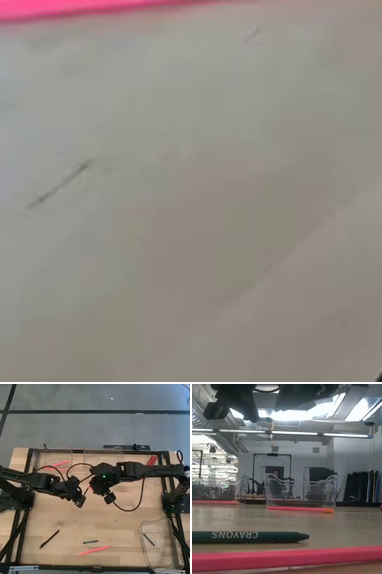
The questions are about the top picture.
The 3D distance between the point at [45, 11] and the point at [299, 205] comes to 11.0 cm.
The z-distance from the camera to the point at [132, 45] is 30.5 cm.
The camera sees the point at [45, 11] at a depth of 29.9 cm.
